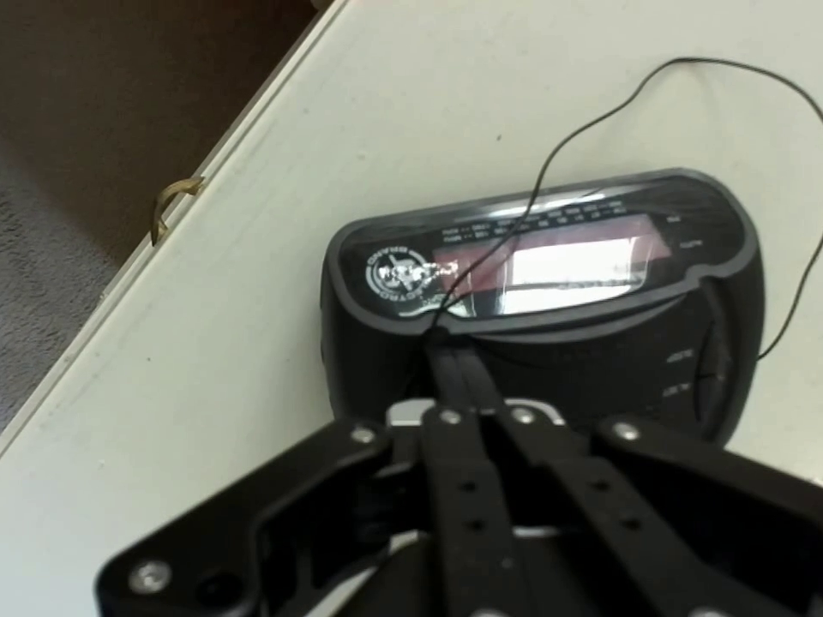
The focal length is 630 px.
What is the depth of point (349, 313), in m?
0.177
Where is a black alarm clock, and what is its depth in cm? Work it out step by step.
Position in the image: (606, 311)
Edges: (322, 282), (763, 309)
Apparent span = sqrt((763 - 322)^2 + (309 - 282)^2) = 442 px
Physical span ≈ 13.6 cm
Distance from the camera = focal length * physical span / apparent span = 630 * 13.6 / 442 = 19.4 cm
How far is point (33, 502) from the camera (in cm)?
21.6
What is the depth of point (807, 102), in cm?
21.8
